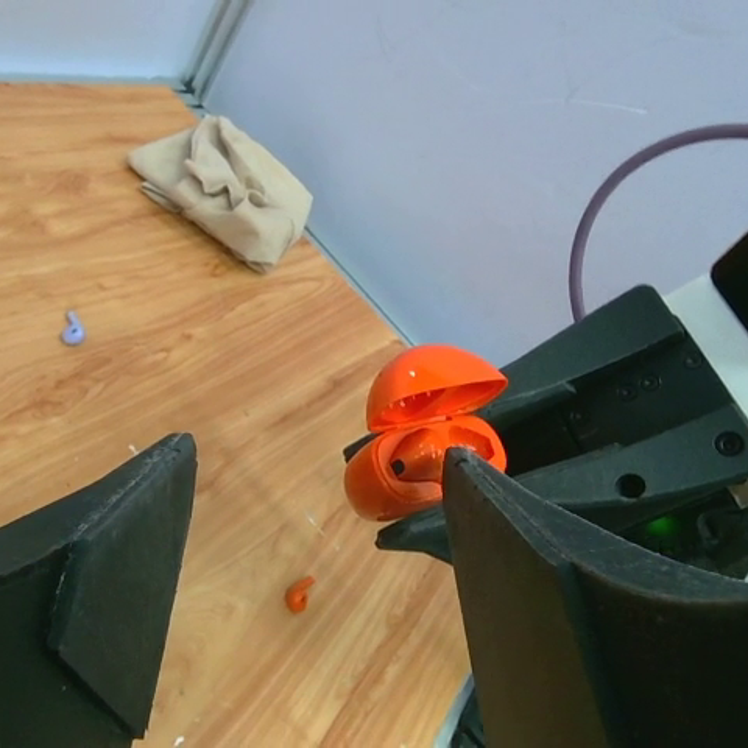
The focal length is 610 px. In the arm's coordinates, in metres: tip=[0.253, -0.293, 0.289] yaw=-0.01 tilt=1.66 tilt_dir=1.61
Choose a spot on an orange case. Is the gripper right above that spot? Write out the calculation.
Orange case: at (424, 396)
Where the gripper would land: (51, 732)
Offset right in the image ≈ 0.024 m
Offset up in the image ≈ 0.017 m
Image right, in the arm's axes = (cos(yaw), sin(yaw)) = (cos(-0.01), sin(-0.01)) = (1.000, -0.010)
Image up, in the arm's axes = (-sin(yaw), cos(yaw)) = (0.010, 1.000)
Move = offset right * image right + offset up * image up = 0.024 * (1.000, -0.010) + 0.017 * (0.010, 1.000) = (0.024, 0.017) m
Target = tip + move = (0.253, -0.293) + (0.024, 0.017) = (0.277, -0.276) m
Length of the move = sqrt(0.024^2 + 0.017^2) = 0.029 m
Lined up (within 0.02 m)? 0.029 >= 0.02, so no
